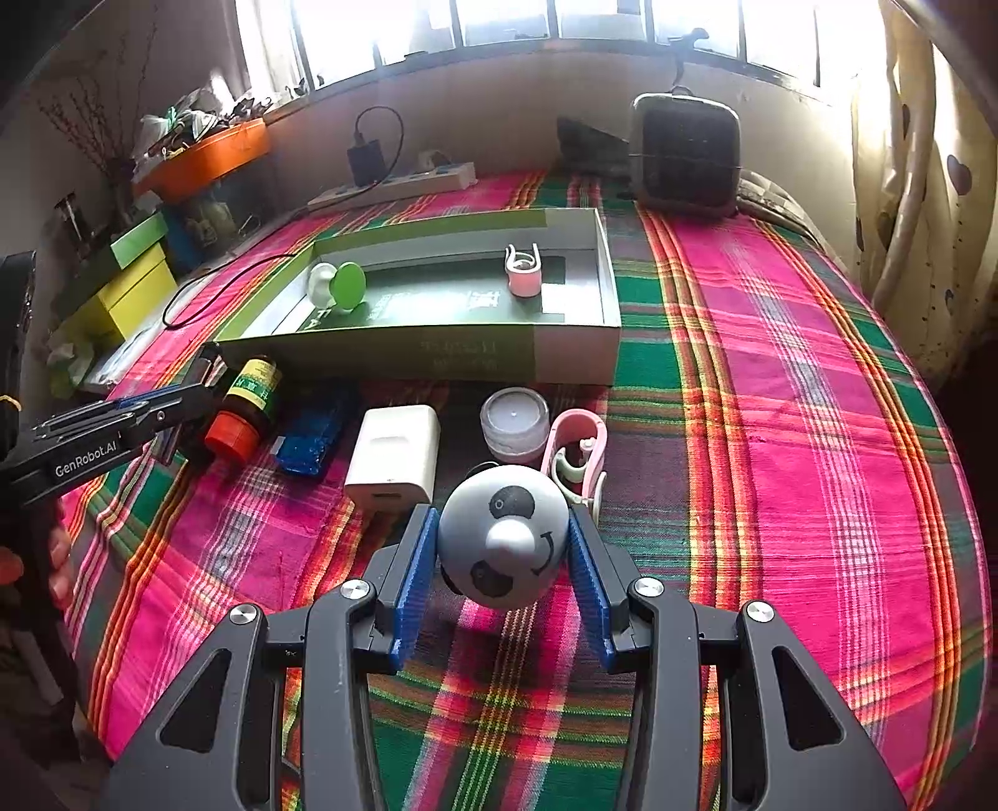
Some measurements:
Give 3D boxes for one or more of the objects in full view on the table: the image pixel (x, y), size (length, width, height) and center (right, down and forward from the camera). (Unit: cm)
- blue plastic object: [410, 605]; [4.9, 0.4, 5.2]; [-1.8, 5.1, 9.8] cm
- blue plastic object: [592, 602]; [4.3, 0.5, 4.8]; [2.3, 5.2, 9.3] cm

